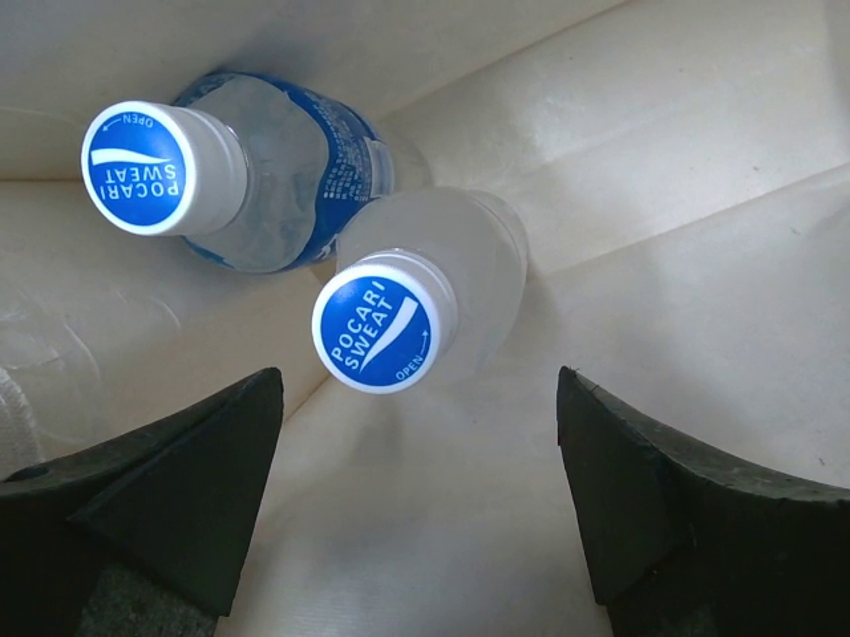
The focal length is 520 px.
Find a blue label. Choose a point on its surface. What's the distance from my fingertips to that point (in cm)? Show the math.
Where the fingertips would meet: pixel (416, 380), depth ≈ 14.9 cm
Blue label: pixel (137, 169), depth ≈ 11.7 cm
Ahead = object depth - fingertip depth = 11.7 - 14.9 = -3.2 cm
Right of the fingertips ≈ -6.2 cm
Down from the fingertips ≈ -5.2 cm
Straight-line distance = √(ahead² + right² + down²) = √((-3.2)² + (-6.2)² + (-5.2)²) = 8.7 cm
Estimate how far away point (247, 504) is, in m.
0.122
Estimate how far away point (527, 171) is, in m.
0.297
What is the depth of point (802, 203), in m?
0.258
